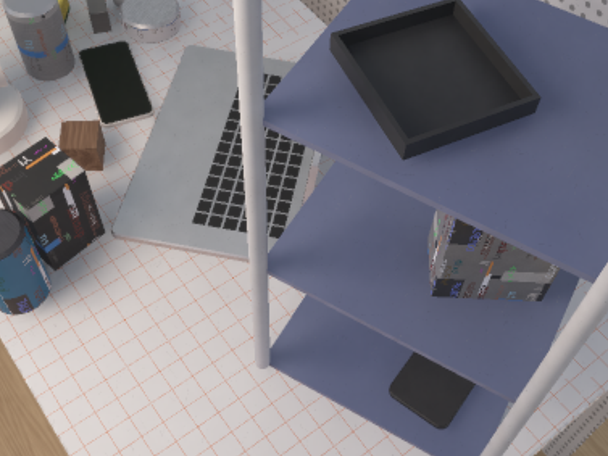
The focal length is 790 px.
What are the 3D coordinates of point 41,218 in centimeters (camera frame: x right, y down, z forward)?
(-27.9, -1.1, 86.4)

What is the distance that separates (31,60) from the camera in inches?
42.16

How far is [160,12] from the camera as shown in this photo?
1139 millimetres

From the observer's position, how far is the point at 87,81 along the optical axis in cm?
109.8

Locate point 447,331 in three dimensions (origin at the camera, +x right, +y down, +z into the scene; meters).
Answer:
(0.124, 0.089, 0.680)

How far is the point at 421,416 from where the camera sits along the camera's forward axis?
84.4 centimetres

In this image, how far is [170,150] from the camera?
1.03 meters

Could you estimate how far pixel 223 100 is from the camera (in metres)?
1.08

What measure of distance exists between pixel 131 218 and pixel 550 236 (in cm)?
60.4

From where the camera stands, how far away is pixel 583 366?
35.09 inches

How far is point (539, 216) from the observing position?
19.67 inches

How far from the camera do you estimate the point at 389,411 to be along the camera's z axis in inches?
33.57

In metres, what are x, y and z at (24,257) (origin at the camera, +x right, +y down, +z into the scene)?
(-0.288, 0.029, 0.844)
